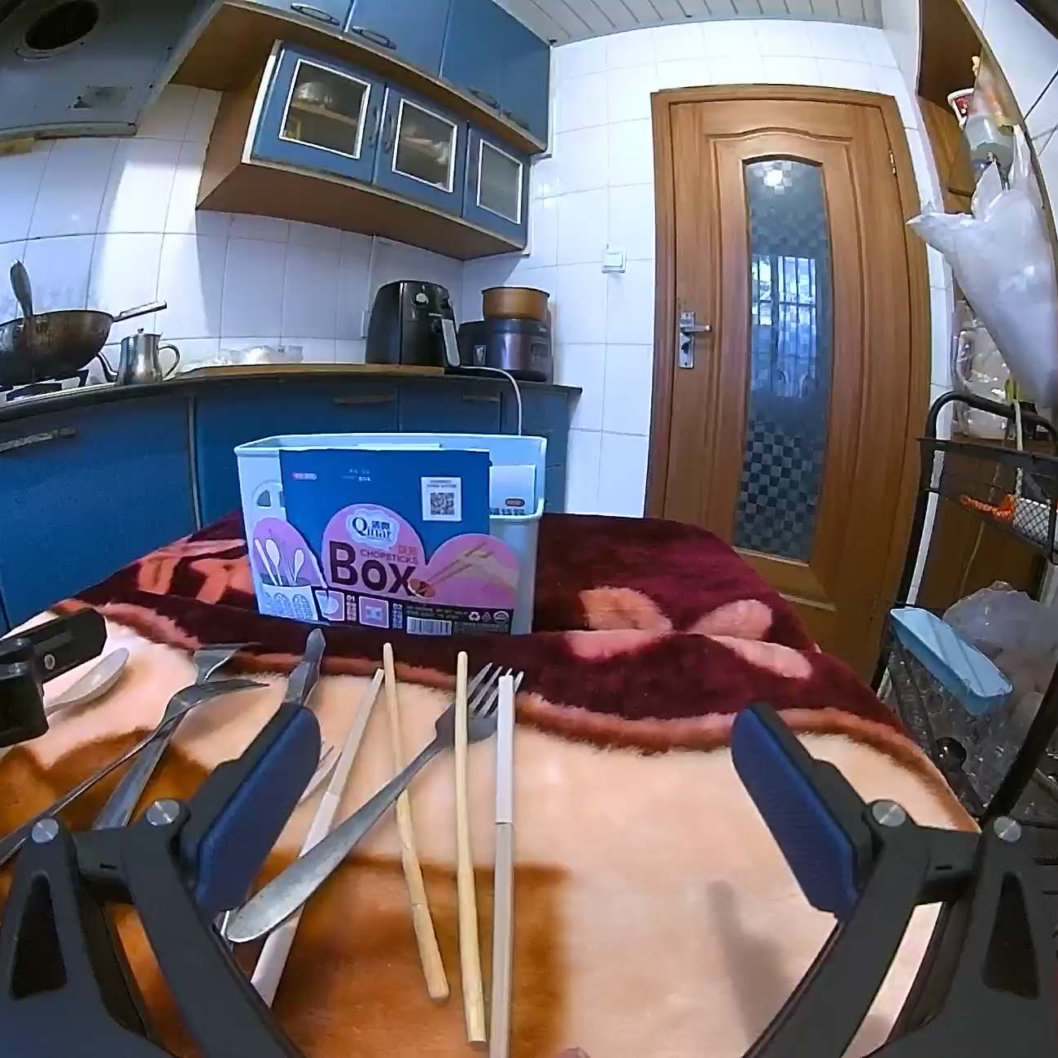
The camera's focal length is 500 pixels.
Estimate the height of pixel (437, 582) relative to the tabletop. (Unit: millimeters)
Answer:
approx. 32 millimetres
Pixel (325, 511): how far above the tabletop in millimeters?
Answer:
approx. 71 millimetres
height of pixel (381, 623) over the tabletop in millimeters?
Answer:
approx. 0 millimetres
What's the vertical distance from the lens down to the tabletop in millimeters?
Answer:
approx. 131 millimetres
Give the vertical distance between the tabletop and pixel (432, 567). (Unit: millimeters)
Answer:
approx. 42 millimetres
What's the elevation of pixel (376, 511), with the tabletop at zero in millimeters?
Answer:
approx. 73 millimetres
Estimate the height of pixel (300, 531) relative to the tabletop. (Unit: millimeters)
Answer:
approx. 58 millimetres
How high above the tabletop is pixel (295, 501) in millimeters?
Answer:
approx. 77 millimetres
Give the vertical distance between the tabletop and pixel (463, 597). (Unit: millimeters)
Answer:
approx. 23 millimetres
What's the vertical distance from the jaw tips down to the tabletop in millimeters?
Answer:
approx. 55 millimetres
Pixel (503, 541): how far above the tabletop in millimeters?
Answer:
approx. 56 millimetres
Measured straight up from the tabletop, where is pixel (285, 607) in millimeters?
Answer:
approx. 0 millimetres
